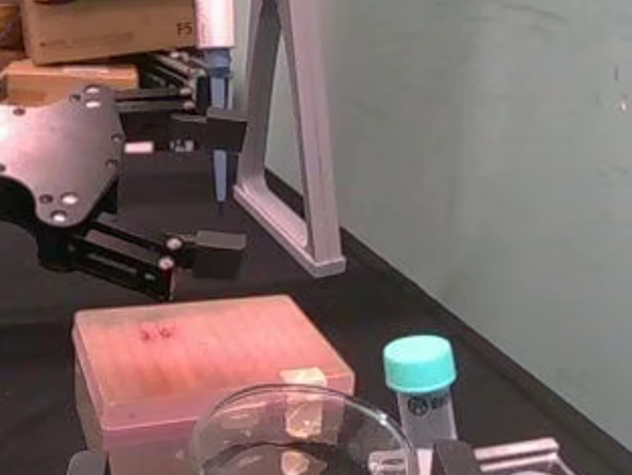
### What's the distance from my viewpoint to the spot at column 477, row 383, in cm? Round it.
Approx. 48 cm.

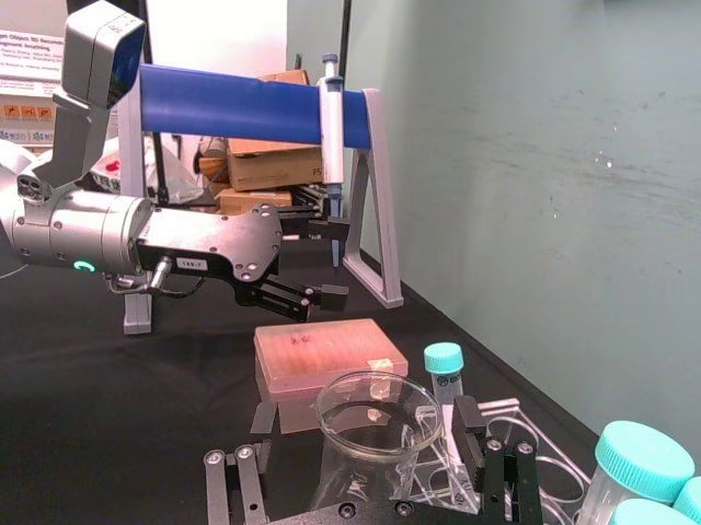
### What's the distance from my viewpoint to the spot at column 180, row 450, in cm? Round it.
Approx. 31 cm.

